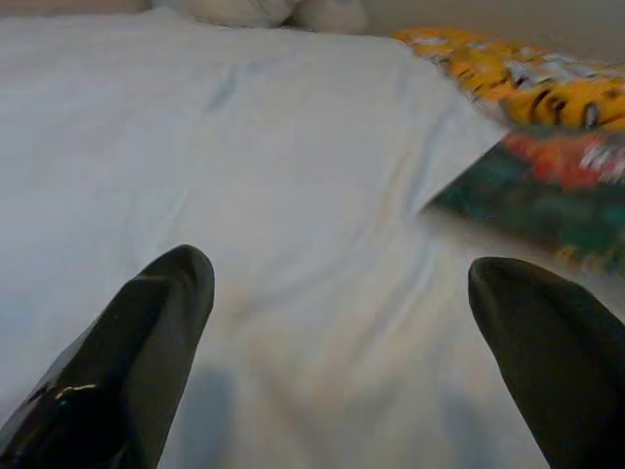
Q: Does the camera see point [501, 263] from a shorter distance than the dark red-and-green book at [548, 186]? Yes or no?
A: Yes
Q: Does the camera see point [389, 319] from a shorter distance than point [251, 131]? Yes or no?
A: Yes
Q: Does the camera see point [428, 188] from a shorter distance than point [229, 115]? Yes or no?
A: Yes
